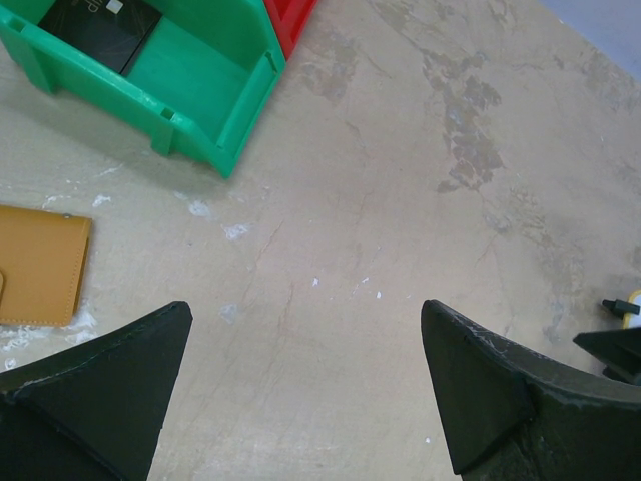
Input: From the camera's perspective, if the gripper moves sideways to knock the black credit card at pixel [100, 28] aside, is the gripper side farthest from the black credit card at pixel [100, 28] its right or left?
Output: Right
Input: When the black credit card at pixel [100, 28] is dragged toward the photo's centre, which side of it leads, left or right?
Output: Right
